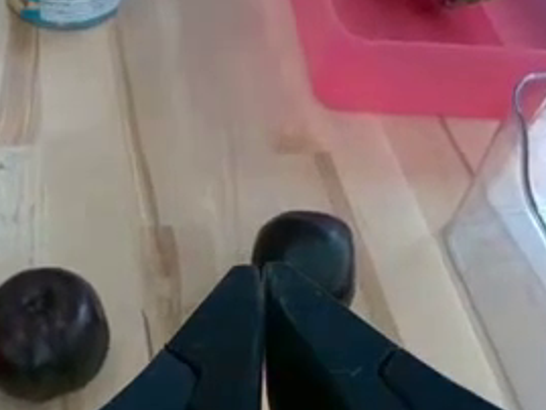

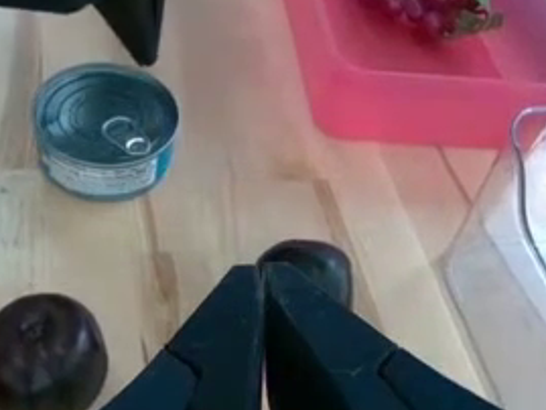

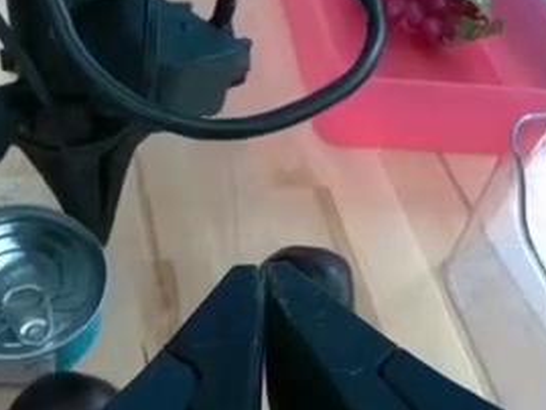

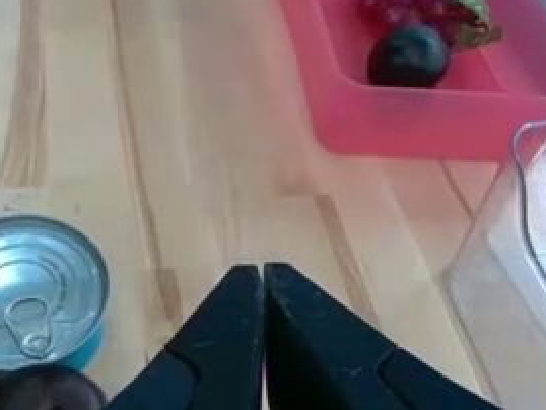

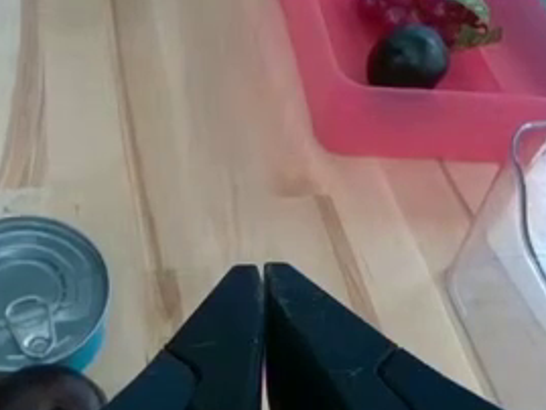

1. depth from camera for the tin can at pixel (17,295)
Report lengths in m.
0.306 m
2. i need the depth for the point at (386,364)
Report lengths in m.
0.073 m
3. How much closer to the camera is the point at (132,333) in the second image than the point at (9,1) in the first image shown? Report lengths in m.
0.107 m
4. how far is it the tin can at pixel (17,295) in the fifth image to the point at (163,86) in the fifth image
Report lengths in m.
0.208 m
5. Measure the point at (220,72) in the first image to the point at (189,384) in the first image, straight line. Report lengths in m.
0.399 m
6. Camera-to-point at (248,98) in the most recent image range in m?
0.476 m
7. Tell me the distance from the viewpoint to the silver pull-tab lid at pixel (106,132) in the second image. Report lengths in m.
0.370 m
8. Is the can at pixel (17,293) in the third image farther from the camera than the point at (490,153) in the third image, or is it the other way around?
the point at (490,153) in the third image
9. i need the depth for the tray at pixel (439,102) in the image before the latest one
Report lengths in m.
0.425 m
